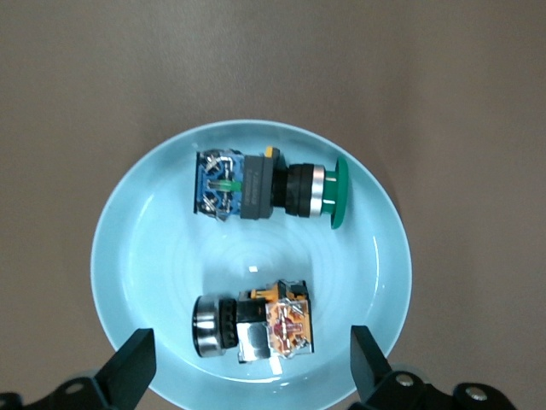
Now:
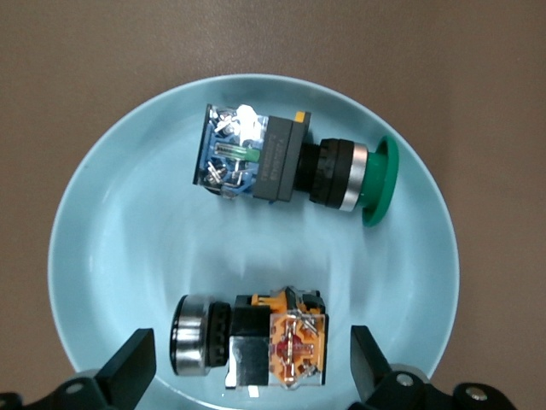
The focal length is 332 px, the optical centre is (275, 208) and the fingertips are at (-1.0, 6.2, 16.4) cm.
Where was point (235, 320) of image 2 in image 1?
[239, 311]
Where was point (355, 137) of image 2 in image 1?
[317, 159]
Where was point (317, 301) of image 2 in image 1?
[302, 290]
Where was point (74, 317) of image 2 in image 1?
[117, 322]
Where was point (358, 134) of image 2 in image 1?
[320, 155]
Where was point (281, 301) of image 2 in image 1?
[274, 292]
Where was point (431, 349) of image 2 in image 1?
[396, 318]
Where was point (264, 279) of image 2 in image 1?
[261, 276]
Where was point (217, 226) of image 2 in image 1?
[217, 240]
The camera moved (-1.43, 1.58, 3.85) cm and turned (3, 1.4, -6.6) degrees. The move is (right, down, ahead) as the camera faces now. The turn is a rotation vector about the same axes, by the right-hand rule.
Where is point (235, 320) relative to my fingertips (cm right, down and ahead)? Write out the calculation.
In image 1: (239, 311)
Lens distortion: small
Without the rotation = (239, 311) rotated by (-3, -1.4, 6.6) degrees = (217, 325)
Shift in x = 217 - 235 = -18 px
Pixels from centre = 217 - 275 = -58 px
Depth = (focal length * move right - pixels from centre * move ahead) / shift = (332 * (-1.43) - (-58) * 3.85) / (-18) = (-474.76 - (-223.3)) / (-18) = -251.46 / (-18) = 14.0 cm
Right of the camera = (x - centre x) * depth / focal length = (235 - 275) * 14.0 / 332 = -1.7 cm
Down from the camera = (y - centre y) * depth / focal length = (320 - 208) * 14.0 / 332 = 4.7 cm
Offset = (right, down, depth) - fingertips = (-1.7, 4.7, 14.0) - (-1.0, 6.2, 16.4) = (-0.7, -1.5, -2.4) cm
Would the fingertips close on that exact spot? maybe
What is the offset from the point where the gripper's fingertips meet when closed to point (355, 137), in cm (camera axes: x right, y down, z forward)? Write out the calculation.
In image 1: (317, 159)
Lens distortion: small
Without the rotation = (317, 159) rotated by (-3, -1.4, 6.6) degrees = (313, 181)
Shift in y = 181 - 137 = 44 px
Pixels from centre = 181 - 208 = -27 px
Depth = (focal length * move down - pixels from centre * move ahead) / shift = (332 * 1.58 - (-27) * 3.85) / 44 = (524.56 - (-103.95)) / 44 = 628.51 / 44 = 14.3 cm
Right of the camera = (x - centre x) * depth / focal length = (355 - 275) * 14.3 / 332 = 3.4 cm
Down from the camera = (y - centre y) * depth / focal length = (137 - 208) * 14.3 / 332 = -3.1 cm
Offset = (right, down, depth) - fingertips = (3.4, -3.1, 14.3) - (-1.0, 6.2, 16.4) = (4.4, -9.3, -2.1) cm
Would the fingertips close on that exact spot? no
